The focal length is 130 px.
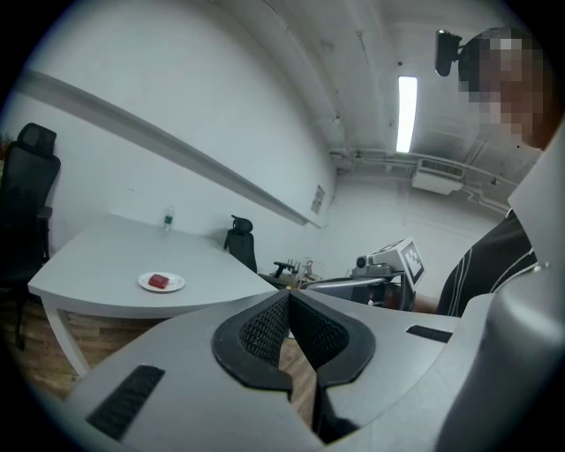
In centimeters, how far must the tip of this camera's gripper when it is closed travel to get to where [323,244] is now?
306.0

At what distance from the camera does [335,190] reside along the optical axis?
317.0 centimetres

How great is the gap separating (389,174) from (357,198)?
938mm

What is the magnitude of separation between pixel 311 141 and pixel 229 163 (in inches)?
61.19

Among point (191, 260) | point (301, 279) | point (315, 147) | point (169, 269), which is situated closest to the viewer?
point (169, 269)

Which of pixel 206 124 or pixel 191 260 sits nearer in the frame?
pixel 191 260

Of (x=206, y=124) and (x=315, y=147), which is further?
(x=315, y=147)

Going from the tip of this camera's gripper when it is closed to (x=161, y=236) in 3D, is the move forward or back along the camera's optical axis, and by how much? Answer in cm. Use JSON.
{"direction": "forward", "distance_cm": 62.8}

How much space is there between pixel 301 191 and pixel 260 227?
888mm

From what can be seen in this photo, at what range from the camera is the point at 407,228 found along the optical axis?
2.149m

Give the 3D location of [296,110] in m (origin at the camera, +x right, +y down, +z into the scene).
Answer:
(0.152, -1.667, 1.575)

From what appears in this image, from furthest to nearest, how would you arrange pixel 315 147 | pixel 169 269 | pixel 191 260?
1. pixel 315 147
2. pixel 191 260
3. pixel 169 269

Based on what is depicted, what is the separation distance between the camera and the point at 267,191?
1.575 m

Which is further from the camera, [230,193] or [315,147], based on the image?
[315,147]

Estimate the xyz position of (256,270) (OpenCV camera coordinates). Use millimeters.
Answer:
(-326, 499, 1435)

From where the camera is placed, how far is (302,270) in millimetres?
2626

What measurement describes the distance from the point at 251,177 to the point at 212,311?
145.2 centimetres

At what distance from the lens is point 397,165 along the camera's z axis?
2.032 meters

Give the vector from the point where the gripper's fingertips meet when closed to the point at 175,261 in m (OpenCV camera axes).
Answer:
(-0.558, 0.125, 0.434)

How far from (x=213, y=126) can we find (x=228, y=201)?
755mm

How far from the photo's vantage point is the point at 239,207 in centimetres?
151.2

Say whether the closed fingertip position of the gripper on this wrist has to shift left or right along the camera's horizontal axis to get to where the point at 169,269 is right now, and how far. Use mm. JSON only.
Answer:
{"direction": "left", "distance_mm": 509}

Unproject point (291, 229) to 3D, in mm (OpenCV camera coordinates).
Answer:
(111, 55, 2420)

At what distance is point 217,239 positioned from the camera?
4.544 ft

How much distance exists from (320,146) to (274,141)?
48.05 inches

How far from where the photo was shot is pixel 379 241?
7.902ft

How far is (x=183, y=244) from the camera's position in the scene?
805 millimetres
